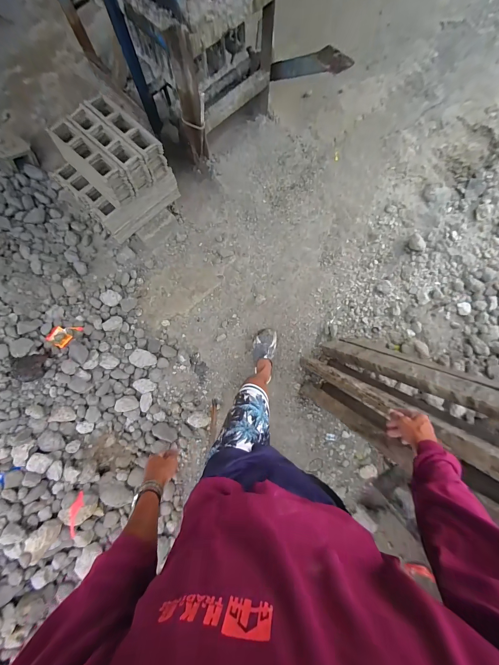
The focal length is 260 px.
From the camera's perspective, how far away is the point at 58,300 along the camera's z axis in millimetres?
1263

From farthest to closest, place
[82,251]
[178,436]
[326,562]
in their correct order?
[82,251] > [178,436] > [326,562]

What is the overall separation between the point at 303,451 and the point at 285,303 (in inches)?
29.00

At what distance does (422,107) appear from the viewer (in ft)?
5.174

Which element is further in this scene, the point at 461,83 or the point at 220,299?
the point at 461,83

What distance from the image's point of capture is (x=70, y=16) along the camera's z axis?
1443 mm

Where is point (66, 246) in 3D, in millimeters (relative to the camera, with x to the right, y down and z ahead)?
(-973, -457, 1398)

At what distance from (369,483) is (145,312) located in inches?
54.18

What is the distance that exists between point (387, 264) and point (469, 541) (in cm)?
130.0

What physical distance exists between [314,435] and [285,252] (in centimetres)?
93.9

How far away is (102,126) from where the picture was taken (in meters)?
1.106

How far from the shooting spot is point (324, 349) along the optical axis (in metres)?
1.327

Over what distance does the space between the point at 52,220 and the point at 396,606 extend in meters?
1.941

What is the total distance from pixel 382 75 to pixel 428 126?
1.424 ft

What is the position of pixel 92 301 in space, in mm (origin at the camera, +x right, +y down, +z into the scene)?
(-791, -154, 1318)

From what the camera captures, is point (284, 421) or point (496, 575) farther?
point (284, 421)

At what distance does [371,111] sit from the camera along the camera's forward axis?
1.552m

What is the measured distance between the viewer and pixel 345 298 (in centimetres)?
135.6

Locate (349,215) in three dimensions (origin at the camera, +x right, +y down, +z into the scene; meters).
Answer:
(0.540, -0.636, 1.420)

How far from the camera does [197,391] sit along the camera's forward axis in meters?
1.307

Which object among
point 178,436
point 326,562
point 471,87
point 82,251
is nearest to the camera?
point 326,562

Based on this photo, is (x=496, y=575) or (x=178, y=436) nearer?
(x=496, y=575)

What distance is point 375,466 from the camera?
4.077 feet
